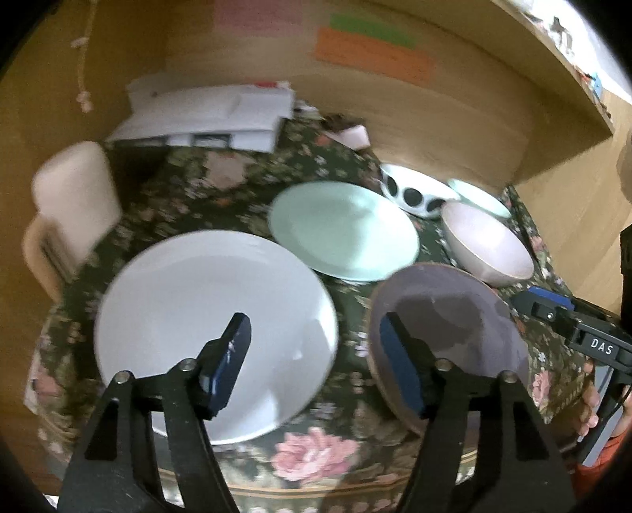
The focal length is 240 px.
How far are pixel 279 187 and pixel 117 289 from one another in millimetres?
240

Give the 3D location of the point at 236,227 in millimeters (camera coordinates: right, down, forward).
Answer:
(-93, -31, 273)

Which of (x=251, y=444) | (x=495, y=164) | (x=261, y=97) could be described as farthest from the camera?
(x=495, y=164)

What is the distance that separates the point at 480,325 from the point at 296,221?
248 mm

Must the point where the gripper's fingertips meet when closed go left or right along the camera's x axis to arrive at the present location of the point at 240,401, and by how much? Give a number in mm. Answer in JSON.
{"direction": "left", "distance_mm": 52}

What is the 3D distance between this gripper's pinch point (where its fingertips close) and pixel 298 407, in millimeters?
64

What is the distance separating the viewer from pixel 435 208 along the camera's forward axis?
1.066 feet

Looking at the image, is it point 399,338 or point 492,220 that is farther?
point 492,220

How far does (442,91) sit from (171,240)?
1.590 feet

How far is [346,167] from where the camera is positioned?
0.328 meters

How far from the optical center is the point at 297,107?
0.900 ft

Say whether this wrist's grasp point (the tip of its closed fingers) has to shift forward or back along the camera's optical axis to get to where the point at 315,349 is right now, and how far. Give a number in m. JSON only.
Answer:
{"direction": "forward", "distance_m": 0.038}

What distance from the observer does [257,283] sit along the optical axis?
216 mm

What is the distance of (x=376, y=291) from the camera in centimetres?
20.7

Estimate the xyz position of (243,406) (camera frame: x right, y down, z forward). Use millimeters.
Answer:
(-48, 102, 133)

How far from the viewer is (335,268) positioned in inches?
9.93

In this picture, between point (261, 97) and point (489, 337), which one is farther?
point (261, 97)

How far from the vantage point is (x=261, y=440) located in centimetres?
12.9

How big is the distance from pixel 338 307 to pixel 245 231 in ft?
0.452

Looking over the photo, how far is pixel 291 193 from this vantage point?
0.317 metres

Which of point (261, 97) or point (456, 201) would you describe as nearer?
point (261, 97)

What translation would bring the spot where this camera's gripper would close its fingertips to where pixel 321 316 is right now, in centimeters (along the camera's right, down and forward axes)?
(0.4, 1.5, 5.7)

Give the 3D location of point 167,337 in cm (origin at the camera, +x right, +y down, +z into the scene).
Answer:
(-12.2, 6.9, 16.3)

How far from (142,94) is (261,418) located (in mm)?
409

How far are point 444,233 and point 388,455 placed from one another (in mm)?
250

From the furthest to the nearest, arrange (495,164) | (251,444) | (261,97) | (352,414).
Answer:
(495,164), (261,97), (352,414), (251,444)

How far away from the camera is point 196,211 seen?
281mm
